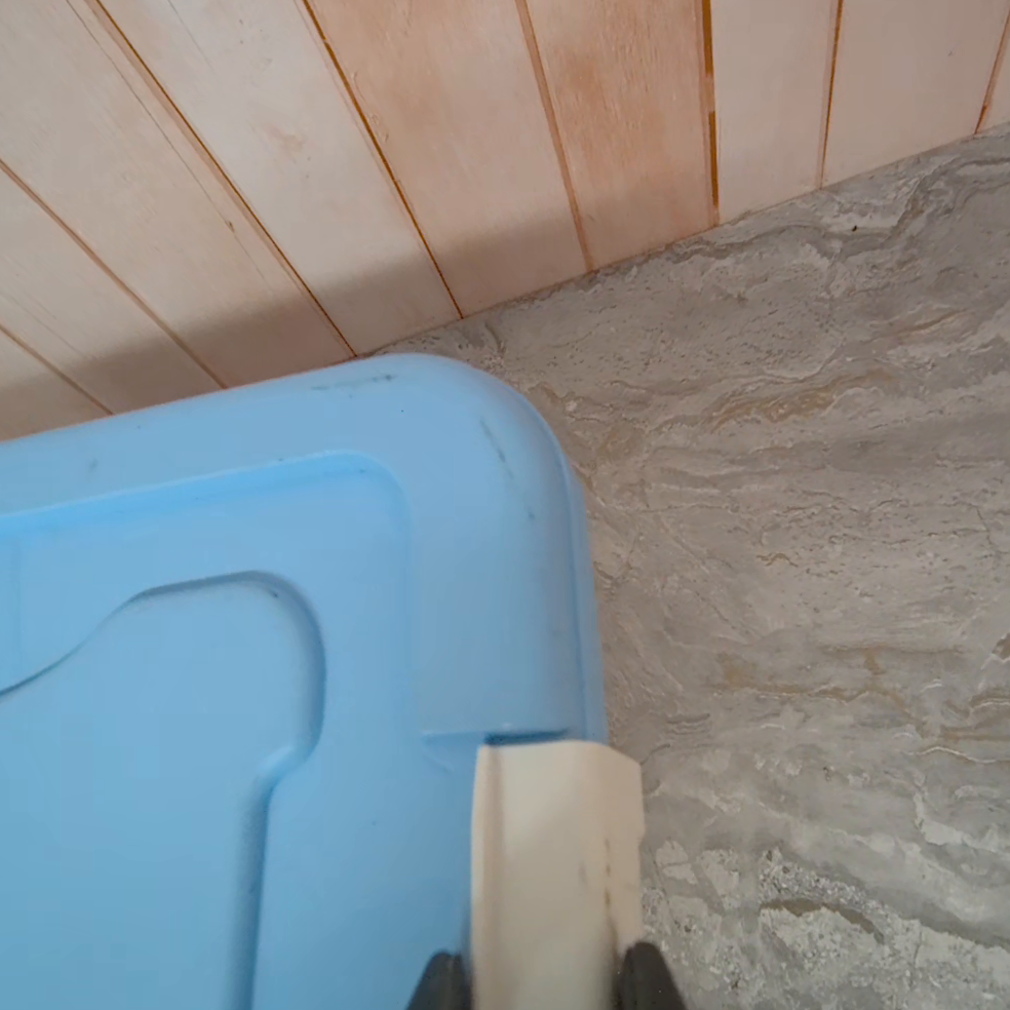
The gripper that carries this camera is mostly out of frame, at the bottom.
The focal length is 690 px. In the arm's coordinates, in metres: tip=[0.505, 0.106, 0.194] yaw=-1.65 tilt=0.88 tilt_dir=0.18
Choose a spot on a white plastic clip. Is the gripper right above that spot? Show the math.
White plastic clip: pixel (550, 820)
Spot straight below the gripper: (530, 987)
Error right in the image ~ 0.004 m
Error up in the image ~ 0.020 m
Image right, in the arm's axes = (cos(yaw), sin(yaw)) = (cos(-1.65), sin(-1.65)) = (-0.079, -0.997)
Image up, in the arm's axes = (-sin(yaw), cos(yaw)) = (0.997, -0.079)
Move = error right * image right + error up * image up = 0.004 * (-0.079, -0.997) + 0.020 * (0.997, -0.079) = (0.020, -0.006) m
Goal = tip + move = (0.505, 0.106) + (0.020, -0.006) = (0.525, 0.100) m
Distance to move = sqrt(0.020**2 + (-0.006)**2) = 0.021 m
Lined up (within 0.02 m)? 0.021 >= 0.02, so no
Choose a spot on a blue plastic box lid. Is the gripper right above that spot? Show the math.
Blue plastic box lid: pixel (28, 685)
Spot straight below the gripper: (530, 987)
Error right in the image ~ -0.105 m
Error up in the image ~ 0.048 m
Image right, in the arm's axes = (cos(yaw), sin(yaw)) = (cos(-1.65), sin(-1.65)) = (-0.079, -0.997)
Image up, in the arm's axes = (-sin(yaw), cos(yaw)) = (0.997, -0.079)
Move = error right * image right + error up * image up = -0.105 * (-0.079, -0.997) + 0.048 * (0.997, -0.079) = (0.056, 0.101) m
Goal = tip + move = (0.505, 0.106) + (0.056, 0.101) = (0.561, 0.207) m
Distance to move = sqrt(0.056**2 + 0.101**2) = 0.115 m
Lined up (within 0.02 m)? 0.115 >= 0.02, so no
